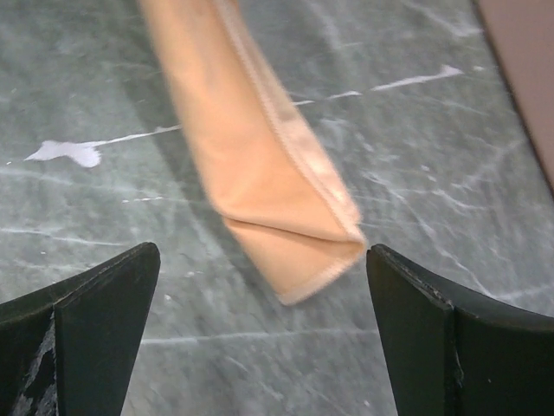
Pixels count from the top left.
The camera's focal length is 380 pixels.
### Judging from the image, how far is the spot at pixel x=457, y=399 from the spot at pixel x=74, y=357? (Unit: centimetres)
8.6cm

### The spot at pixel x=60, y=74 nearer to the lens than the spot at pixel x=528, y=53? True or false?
true

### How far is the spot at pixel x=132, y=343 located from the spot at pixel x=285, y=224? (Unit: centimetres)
10.8cm

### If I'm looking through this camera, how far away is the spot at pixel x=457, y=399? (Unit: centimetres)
7.6cm

